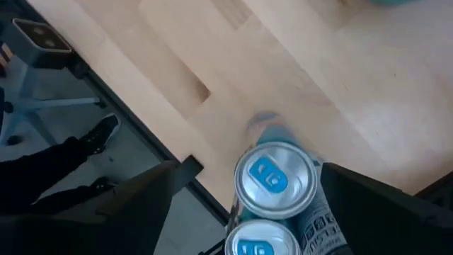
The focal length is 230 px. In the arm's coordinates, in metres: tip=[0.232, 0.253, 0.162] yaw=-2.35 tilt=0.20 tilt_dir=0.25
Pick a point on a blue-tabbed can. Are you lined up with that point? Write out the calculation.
Blue-tabbed can: at (272, 177)
Going straight down, the gripper lands at: (254, 144)
Offset right in the image: about 0.013 m
Offset up in the image: about -0.020 m
Image right, in the arm's axes = (cos(yaw), sin(yaw)) = (cos(-2.35), sin(-2.35)) = (-0.703, -0.711)
Image up, in the arm's axes = (-sin(yaw), cos(yaw)) = (0.711, -0.703)
Move = offset right * image right + offset up * image up = 0.013 * (-0.703, -0.711) + (-0.020) * (0.711, -0.703) = (-0.023, 0.005) m
Goal = tip + move = (0.232, 0.253) + (-0.023, 0.005) = (0.209, 0.258) m
Distance to move = sqrt((-0.023)^2 + 0.005^2) = 0.024 m
Lined up (within 0.02 m)? 0.024 >= 0.02, so no
